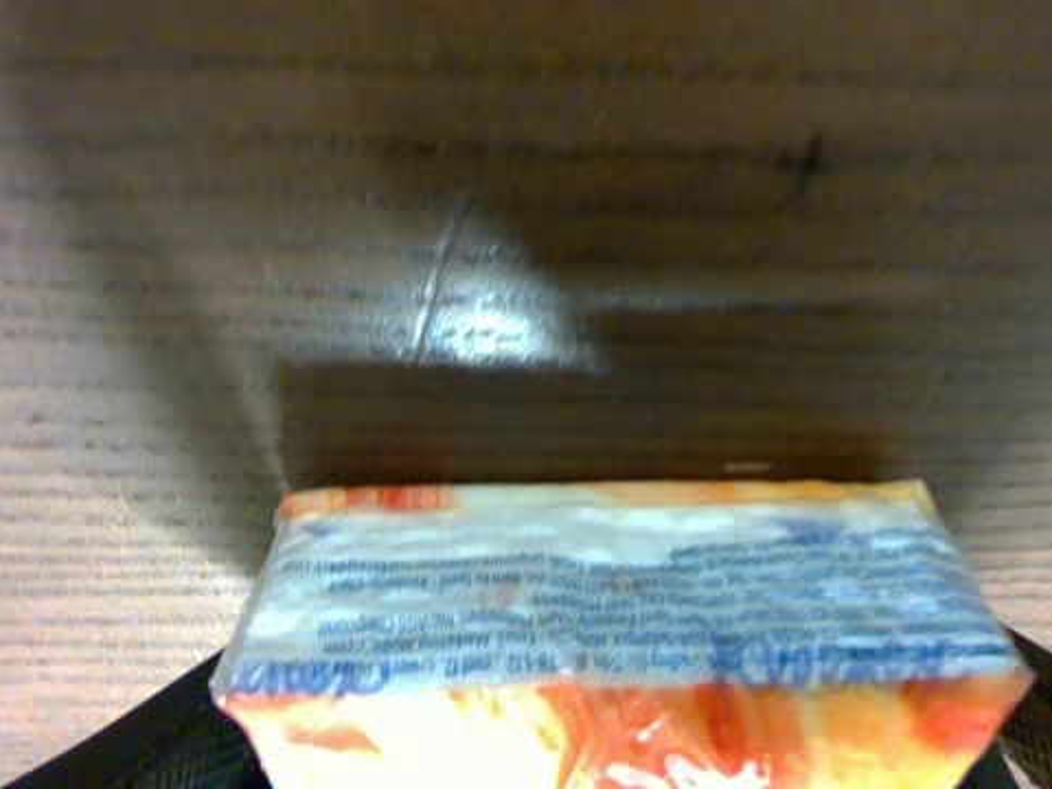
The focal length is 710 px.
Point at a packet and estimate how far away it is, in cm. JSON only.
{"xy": [616, 614], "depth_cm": 6.3}
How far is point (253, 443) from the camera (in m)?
0.078
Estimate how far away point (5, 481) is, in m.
0.080
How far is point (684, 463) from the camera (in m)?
0.083
